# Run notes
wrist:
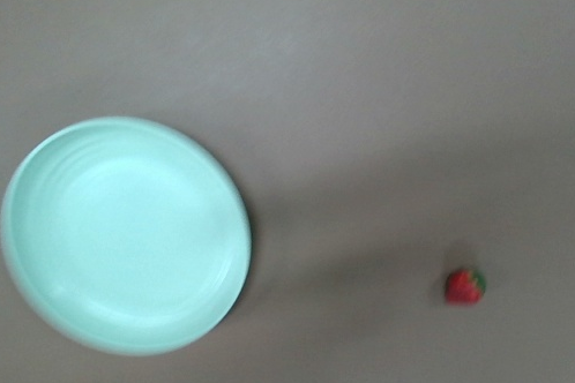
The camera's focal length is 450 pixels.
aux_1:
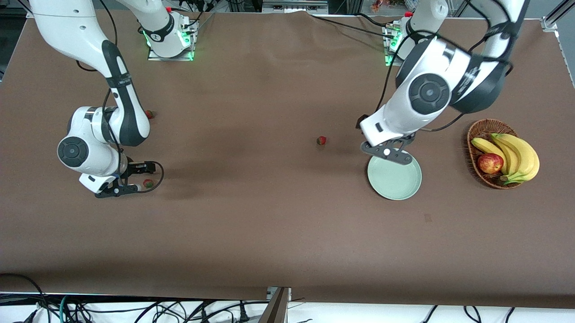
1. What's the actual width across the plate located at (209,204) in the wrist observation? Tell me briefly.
About 19.8 cm across.
